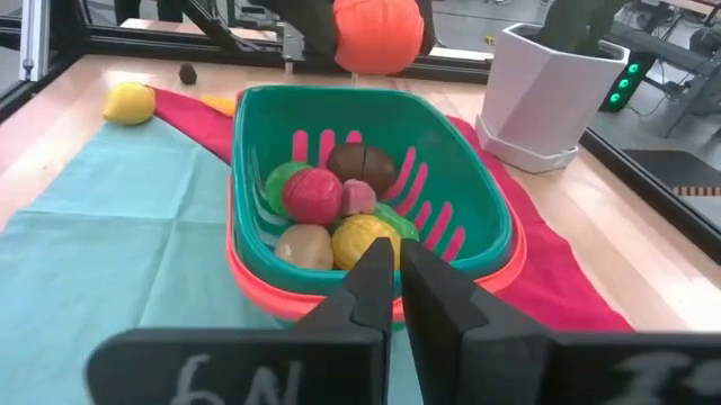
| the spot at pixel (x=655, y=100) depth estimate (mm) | 3316 |
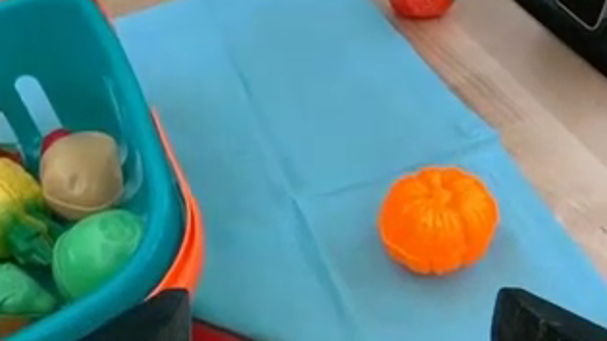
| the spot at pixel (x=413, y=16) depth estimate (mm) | 434 |
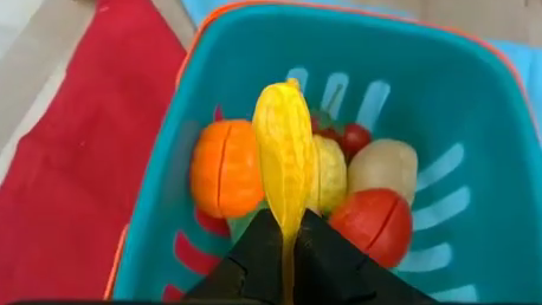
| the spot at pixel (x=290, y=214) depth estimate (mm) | 93 |
